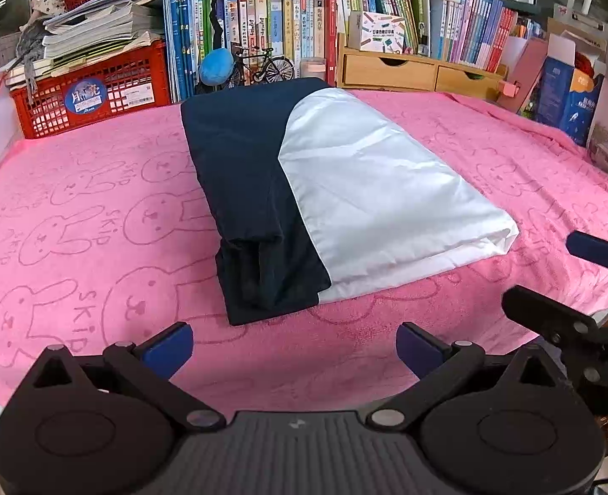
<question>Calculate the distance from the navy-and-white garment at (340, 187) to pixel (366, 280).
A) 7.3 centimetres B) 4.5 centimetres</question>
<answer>A</answer>
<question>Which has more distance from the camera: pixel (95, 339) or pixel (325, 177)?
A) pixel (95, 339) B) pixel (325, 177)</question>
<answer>B</answer>
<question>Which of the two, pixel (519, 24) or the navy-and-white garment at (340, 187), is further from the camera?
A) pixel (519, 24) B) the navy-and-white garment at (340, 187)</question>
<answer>A</answer>
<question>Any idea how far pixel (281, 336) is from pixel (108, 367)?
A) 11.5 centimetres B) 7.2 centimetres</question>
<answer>A</answer>
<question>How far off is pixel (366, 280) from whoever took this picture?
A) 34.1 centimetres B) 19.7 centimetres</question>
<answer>B</answer>
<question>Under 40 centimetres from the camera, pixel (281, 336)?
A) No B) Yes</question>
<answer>B</answer>
